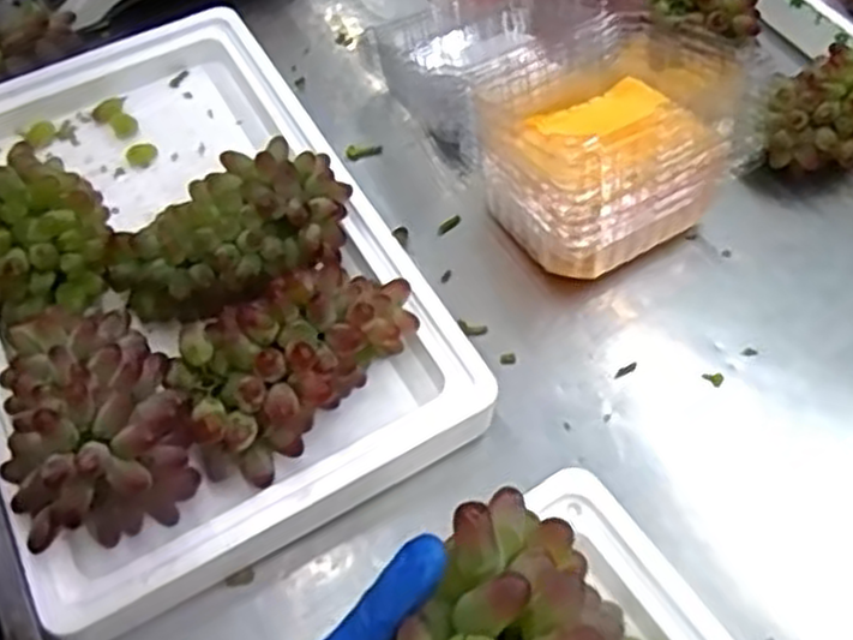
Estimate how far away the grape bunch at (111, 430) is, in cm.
51.3
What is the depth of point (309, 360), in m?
0.527
